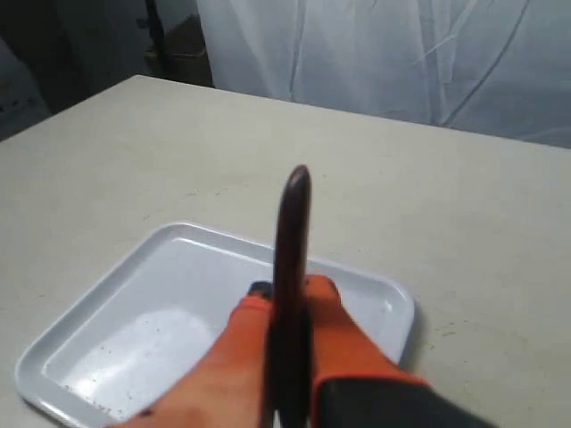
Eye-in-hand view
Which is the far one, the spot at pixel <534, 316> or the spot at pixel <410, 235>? the spot at pixel <410, 235>
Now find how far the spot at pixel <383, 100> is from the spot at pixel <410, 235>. 37.6cm
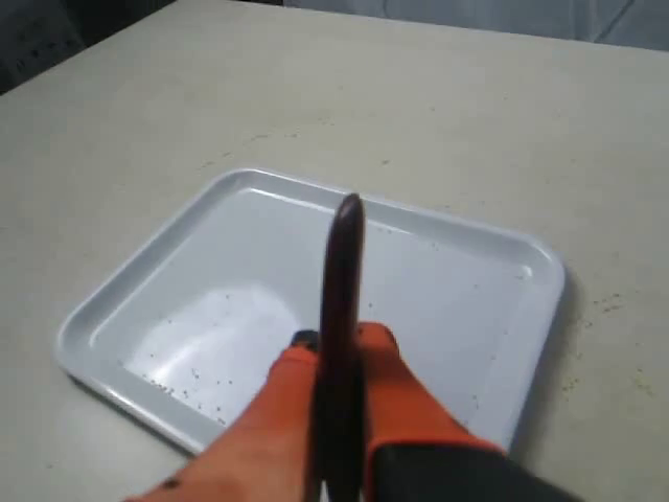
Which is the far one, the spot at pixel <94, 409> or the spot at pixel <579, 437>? the spot at pixel <94, 409>
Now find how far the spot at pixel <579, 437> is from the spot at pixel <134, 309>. 26.2cm
